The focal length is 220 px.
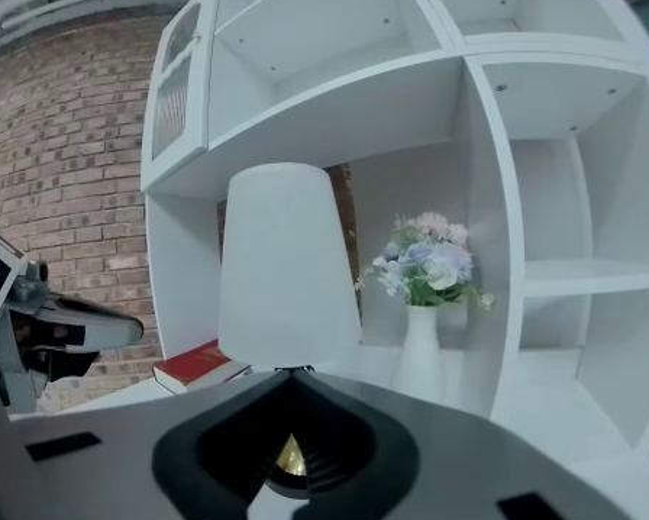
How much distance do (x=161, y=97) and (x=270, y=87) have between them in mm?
296

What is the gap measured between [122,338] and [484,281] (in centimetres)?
41.9

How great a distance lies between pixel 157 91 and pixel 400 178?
2.831 ft

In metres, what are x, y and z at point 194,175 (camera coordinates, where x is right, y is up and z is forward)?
(-0.291, 0.196, 0.432)

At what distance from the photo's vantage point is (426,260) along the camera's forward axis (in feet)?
0.946

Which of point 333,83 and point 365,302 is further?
point 365,302

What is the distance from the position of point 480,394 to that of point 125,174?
1126 mm

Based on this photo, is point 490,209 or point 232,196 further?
point 490,209

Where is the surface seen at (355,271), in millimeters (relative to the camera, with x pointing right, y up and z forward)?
(149, -55, 1043)

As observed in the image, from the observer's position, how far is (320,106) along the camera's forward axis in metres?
0.273

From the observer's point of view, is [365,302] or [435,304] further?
[365,302]

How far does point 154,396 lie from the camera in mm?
363

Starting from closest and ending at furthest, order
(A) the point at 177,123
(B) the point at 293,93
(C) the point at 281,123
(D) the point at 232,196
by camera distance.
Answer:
(D) the point at 232,196 → (C) the point at 281,123 → (A) the point at 177,123 → (B) the point at 293,93

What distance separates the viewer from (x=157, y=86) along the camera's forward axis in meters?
0.417

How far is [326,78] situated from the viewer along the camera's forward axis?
0.475 meters

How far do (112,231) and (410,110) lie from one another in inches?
37.22

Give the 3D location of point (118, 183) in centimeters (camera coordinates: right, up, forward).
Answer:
(-75.2, 29.8, 58.3)

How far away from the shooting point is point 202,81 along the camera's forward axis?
321mm

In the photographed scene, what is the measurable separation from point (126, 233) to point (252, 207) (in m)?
0.782

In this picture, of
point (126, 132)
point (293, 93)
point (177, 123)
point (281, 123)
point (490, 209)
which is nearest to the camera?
point (490, 209)

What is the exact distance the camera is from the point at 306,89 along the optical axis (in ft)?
1.645

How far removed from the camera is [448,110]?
0.941 ft

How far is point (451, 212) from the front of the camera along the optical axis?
0.676 metres
